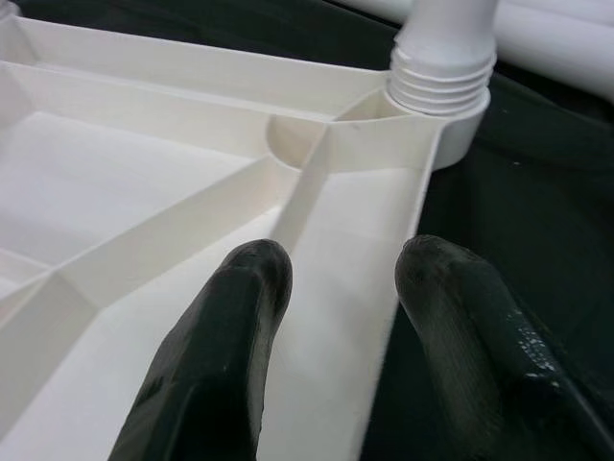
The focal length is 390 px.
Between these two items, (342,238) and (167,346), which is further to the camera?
(342,238)

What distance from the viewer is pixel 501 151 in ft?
0.707

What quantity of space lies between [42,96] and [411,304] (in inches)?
11.02

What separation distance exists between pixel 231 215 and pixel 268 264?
115mm

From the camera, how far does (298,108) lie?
9.16 inches

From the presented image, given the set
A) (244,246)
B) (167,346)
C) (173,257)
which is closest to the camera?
(167,346)

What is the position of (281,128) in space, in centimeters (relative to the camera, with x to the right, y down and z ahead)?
(-1.6, -5.3, 20.7)

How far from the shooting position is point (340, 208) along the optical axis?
189 mm

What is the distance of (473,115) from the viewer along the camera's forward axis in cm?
19.2

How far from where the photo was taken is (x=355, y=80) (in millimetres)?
214

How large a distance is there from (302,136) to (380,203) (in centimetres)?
5.4

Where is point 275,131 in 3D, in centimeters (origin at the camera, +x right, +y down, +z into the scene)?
(-2.0, -5.2, 20.9)

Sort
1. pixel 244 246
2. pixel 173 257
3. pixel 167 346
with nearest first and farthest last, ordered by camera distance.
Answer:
pixel 167 346, pixel 244 246, pixel 173 257

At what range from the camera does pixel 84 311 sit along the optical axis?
6.11 inches

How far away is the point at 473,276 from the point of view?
7.2 centimetres

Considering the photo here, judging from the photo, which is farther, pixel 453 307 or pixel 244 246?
pixel 244 246

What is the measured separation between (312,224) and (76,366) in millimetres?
110

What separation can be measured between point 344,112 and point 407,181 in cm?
6.0

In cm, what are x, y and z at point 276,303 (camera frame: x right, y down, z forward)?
(-0.8, 1.6, 8.3)

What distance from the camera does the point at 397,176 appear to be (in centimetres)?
20.7

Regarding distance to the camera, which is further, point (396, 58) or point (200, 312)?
point (396, 58)

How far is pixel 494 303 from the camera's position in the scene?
6.5cm

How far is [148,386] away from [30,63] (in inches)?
12.45
